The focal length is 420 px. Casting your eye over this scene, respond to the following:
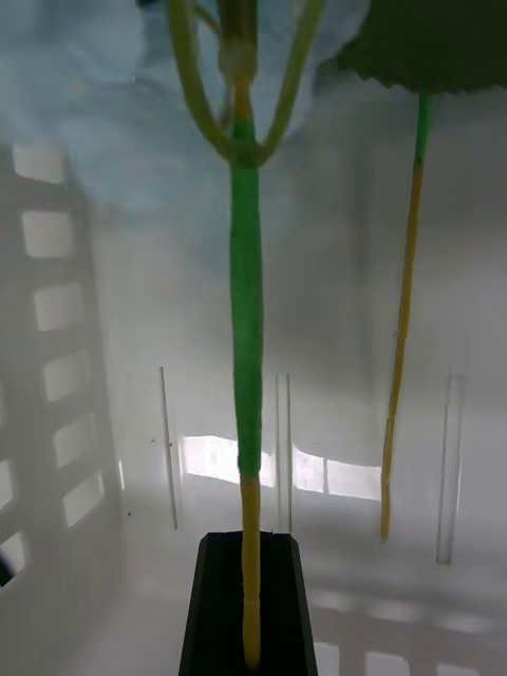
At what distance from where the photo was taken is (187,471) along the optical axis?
177 mm

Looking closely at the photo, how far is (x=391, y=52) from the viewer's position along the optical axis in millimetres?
125

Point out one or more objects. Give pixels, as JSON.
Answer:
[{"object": "stem", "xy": [246, 317]}]

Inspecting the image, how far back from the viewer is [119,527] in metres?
0.186

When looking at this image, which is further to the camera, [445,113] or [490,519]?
[490,519]

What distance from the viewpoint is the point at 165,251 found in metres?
0.158

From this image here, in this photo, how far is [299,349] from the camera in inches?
6.08

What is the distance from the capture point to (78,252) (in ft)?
0.527

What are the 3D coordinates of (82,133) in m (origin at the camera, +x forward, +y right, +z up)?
(0.150, -0.062, 0.075)

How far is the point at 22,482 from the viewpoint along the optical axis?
0.144 meters

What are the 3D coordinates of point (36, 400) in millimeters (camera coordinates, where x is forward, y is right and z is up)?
(150, -78, -23)

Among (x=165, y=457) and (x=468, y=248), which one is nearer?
(x=468, y=248)

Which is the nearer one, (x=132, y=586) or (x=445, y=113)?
(x=445, y=113)

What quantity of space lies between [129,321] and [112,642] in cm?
12.9

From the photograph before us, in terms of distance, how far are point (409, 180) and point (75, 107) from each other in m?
0.119

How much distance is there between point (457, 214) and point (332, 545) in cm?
13.5

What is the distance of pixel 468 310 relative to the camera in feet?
0.454

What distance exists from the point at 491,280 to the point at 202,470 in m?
0.131
